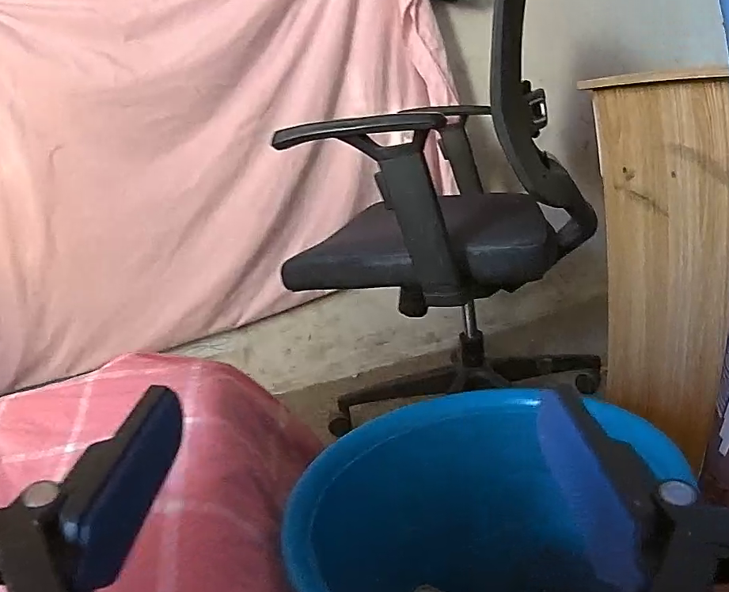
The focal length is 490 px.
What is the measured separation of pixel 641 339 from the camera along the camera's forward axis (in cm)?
65.6

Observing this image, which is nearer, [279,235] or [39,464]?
[39,464]

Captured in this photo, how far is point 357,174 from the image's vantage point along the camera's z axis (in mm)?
1214

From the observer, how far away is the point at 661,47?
1370 mm

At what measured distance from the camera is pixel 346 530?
33.9 cm

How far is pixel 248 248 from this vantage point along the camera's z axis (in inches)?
47.37

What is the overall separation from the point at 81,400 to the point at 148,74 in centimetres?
97.5

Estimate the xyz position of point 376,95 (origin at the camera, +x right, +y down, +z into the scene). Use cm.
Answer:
(3.2, -51.2, 117.1)

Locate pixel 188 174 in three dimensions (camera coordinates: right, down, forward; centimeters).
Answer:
(-44.5, -30.4, 114.5)

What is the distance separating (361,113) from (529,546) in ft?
3.46

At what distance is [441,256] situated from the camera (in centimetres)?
63.1

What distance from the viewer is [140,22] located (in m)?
1.01

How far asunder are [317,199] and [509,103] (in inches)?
27.93

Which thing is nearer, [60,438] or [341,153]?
[60,438]

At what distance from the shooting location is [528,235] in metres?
0.69

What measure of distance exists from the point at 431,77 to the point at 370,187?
0.33 metres

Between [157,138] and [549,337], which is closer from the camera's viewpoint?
[157,138]

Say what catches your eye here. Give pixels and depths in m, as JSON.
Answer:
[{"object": "blue bucket", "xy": [442, 519], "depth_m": 0.404}]
